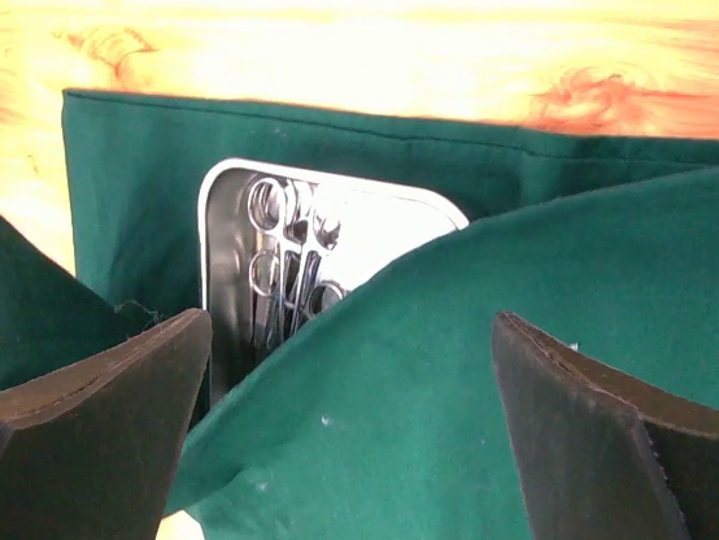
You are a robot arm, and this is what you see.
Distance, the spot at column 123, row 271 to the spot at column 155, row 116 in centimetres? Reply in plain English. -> The distance is about 13 cm.
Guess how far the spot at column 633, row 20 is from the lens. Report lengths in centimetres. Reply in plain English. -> 18 cm.
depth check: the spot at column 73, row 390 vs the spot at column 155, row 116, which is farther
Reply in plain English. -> It would be the spot at column 155, row 116.
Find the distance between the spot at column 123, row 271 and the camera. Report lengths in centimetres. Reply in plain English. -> I'd say 40 cm.
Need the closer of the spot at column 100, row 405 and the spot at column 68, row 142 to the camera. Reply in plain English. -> Should be the spot at column 100, row 405.
